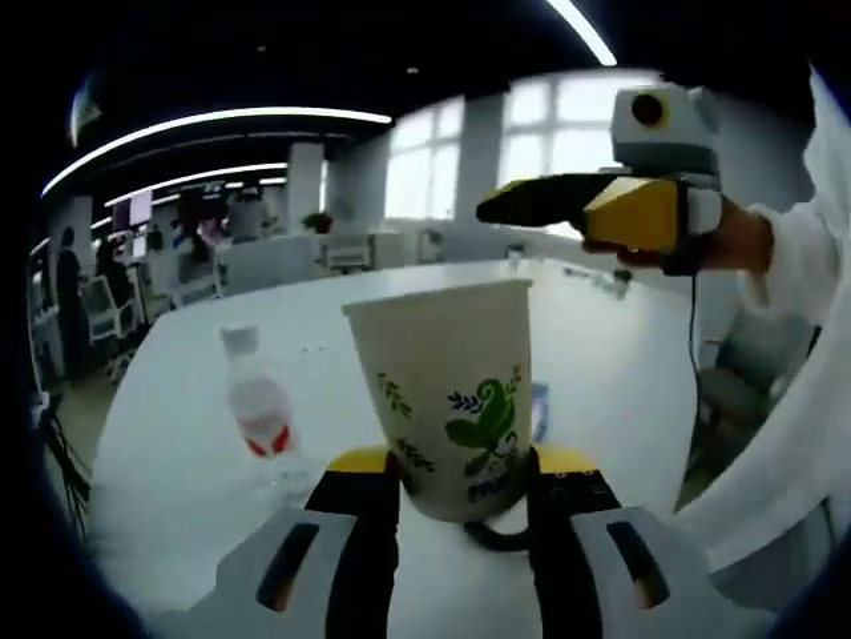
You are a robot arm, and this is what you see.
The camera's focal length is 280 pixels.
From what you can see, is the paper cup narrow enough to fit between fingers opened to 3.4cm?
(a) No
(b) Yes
a
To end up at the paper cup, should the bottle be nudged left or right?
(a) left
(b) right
b
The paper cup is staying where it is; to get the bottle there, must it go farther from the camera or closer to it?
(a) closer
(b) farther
a
